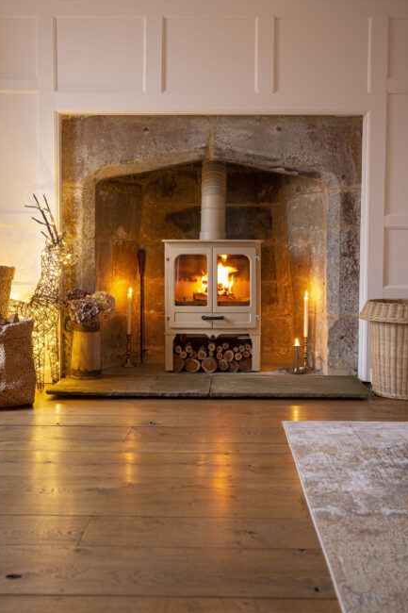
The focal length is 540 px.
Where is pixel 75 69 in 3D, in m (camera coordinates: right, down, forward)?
(-0.87, -1.62, 3.67)

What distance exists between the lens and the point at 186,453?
7.68ft

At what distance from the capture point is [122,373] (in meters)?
3.84

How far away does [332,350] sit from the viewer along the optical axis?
3.80 metres

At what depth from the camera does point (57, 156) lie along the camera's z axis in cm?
373

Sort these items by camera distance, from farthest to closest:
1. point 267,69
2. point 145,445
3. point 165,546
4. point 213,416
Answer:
point 267,69 → point 213,416 → point 145,445 → point 165,546

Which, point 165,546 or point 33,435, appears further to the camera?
point 33,435

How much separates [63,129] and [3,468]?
246 centimetres

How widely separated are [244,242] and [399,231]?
42.2 inches

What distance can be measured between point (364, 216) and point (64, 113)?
86.0 inches

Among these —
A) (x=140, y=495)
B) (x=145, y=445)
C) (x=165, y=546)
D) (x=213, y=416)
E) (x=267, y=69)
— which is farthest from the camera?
(x=267, y=69)

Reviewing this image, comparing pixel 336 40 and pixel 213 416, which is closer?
pixel 213 416

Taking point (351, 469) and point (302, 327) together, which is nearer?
point (351, 469)

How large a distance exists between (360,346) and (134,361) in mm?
1735

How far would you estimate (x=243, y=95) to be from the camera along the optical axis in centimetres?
365

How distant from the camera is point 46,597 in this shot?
1320 mm

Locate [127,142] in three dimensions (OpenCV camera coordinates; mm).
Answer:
(-528, -1132, 3731)

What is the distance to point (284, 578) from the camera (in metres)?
1.39

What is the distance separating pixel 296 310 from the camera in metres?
4.44

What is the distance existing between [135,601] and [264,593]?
309 mm

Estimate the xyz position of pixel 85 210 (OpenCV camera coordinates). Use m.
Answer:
(-0.84, -0.68, 3.83)

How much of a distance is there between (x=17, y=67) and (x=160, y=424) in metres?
2.62

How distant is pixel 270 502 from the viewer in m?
1.85
